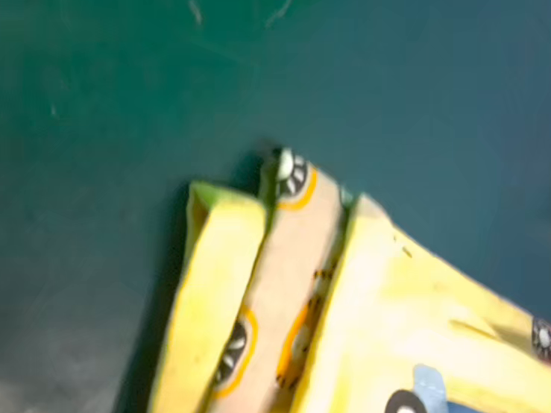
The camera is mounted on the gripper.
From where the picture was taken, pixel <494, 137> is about 10.4 inches away.
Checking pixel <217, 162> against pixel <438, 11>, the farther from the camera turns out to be pixel <438, 11>.
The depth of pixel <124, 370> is 4.3 inches.
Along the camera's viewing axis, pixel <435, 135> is 8.7 inches out.
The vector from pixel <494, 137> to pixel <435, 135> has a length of 2.1 inches.
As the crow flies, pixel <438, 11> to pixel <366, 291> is 4.2 inches.
